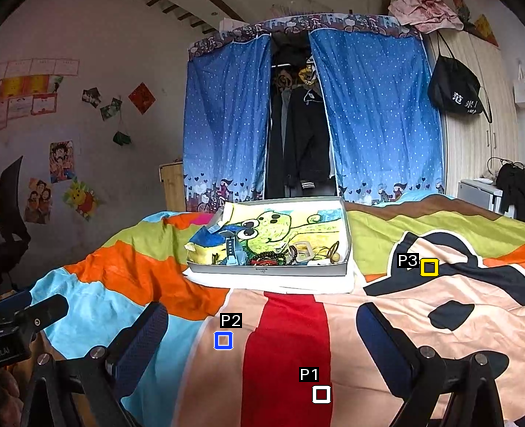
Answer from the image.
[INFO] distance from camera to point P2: 29.4 cm.
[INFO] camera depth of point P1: 18.1 cm.
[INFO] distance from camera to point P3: 37.1 cm.
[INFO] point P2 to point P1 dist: 17.0 cm.
